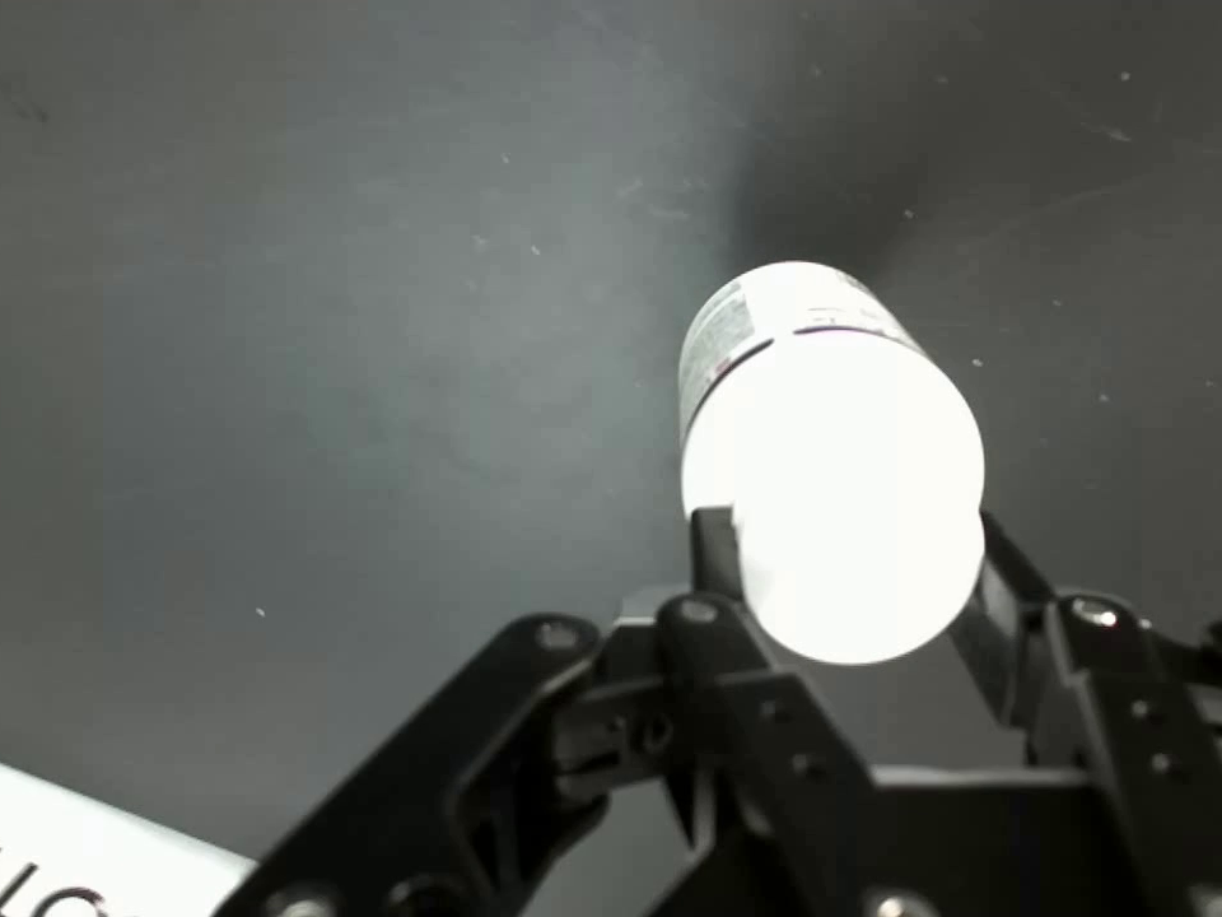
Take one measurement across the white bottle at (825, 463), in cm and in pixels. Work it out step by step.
Actual size ≈ 4.5 cm
Opposite edges: (735, 524), (948, 381)
Size in pixels = √((948 − 735)² + (524 − 381)²) = 257 px
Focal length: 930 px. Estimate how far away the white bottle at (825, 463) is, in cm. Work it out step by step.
Distance = focal length × actual size ÷ size in pixels = 930 × 4.5 ÷ 257 = 16.3 cm
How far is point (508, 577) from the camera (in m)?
0.359
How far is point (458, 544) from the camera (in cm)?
35.4
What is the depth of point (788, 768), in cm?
8.8
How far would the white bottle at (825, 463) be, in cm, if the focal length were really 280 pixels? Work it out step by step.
Distance = focal length × actual size ÷ size in pixels = 280 × 4.5 ÷ 257 = 4.9 cm
